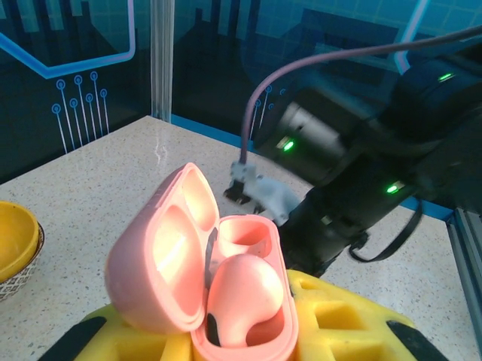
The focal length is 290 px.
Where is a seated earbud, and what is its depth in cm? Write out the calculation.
Pixel: (245, 297)
Endpoints: (208, 293), (278, 311)
Apparent size = √((278 − 208)² + (311 − 293)²) = 72 px
Physical size ≈ 1.4 cm
Depth = focal length × physical size ÷ apparent size = 290 × 1.4 ÷ 72 = 5.6 cm
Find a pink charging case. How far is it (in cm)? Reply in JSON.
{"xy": [176, 229], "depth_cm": 6.8}
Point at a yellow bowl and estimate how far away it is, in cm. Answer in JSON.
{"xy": [19, 226], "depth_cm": 33.0}
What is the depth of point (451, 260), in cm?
47.7
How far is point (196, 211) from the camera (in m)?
0.089
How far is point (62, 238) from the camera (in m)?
0.395
